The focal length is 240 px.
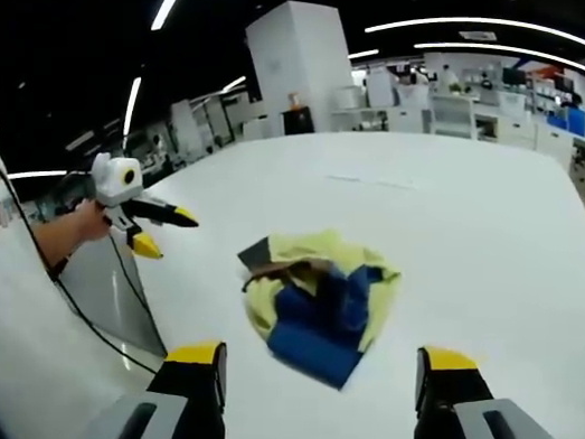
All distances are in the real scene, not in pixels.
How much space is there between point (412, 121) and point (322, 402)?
244.0cm

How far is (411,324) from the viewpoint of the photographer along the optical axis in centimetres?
22.2

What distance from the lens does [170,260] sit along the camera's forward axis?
1.686ft

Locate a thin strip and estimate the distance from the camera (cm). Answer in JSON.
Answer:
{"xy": [375, 183], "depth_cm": 54.6}

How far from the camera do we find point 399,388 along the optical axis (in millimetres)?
166

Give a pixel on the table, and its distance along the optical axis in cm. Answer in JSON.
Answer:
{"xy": [481, 241], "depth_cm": 27.7}

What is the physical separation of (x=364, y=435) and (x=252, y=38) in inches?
168.74

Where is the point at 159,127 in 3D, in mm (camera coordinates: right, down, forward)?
(-3113, -2164, 4600)

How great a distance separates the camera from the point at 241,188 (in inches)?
31.48

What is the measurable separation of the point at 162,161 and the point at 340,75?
162.64 inches

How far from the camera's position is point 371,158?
719 mm

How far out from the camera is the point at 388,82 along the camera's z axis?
6.778 ft

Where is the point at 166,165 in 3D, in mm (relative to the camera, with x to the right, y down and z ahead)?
(-2913, -1270, 4817)

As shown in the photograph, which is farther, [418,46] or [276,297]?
[418,46]

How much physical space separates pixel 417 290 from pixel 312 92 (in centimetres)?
308.4

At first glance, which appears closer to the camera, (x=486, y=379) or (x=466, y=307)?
(x=486, y=379)

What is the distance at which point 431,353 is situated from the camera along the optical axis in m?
0.077

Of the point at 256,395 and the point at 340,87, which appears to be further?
the point at 340,87

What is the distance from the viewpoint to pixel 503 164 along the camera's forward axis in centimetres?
46.4
